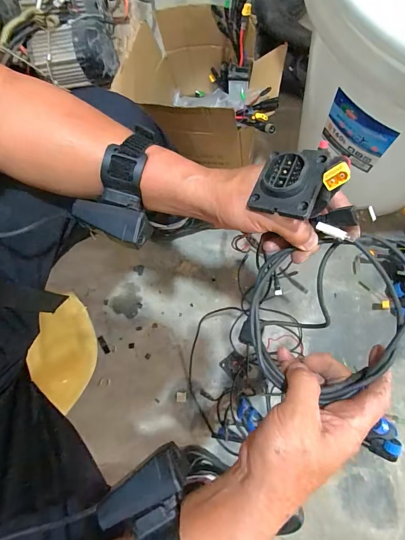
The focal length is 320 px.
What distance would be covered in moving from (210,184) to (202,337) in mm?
559

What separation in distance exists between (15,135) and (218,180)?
0.18 meters

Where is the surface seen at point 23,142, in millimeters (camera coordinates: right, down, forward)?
(-150, -114, 288)

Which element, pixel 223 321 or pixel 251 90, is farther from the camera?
pixel 223 321

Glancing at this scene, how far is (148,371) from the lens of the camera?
79.2cm

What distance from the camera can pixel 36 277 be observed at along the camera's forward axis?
43.9 cm

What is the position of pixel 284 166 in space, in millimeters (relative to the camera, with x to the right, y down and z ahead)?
(64, -81, 232)

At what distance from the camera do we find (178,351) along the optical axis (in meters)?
0.79

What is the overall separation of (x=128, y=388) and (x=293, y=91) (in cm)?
85.4

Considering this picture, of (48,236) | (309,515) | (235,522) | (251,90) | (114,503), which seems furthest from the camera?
(309,515)

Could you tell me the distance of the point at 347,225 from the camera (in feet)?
0.81

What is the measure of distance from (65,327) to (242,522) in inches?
17.48

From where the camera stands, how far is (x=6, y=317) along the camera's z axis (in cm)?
45.2

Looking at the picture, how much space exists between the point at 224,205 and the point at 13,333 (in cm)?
35.6

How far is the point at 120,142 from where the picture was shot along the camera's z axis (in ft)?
0.97

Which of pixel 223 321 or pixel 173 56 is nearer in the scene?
pixel 173 56

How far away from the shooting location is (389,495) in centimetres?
67.2

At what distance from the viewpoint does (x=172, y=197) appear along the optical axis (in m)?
0.29

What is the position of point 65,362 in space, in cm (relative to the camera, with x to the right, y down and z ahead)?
(-21.4, 14.1, 57.3)

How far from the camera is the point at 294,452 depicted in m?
0.23

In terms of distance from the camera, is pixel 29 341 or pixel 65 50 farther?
pixel 65 50

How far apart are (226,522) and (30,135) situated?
13.26 inches

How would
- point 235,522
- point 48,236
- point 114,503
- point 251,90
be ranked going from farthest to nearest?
1. point 251,90
2. point 48,236
3. point 114,503
4. point 235,522
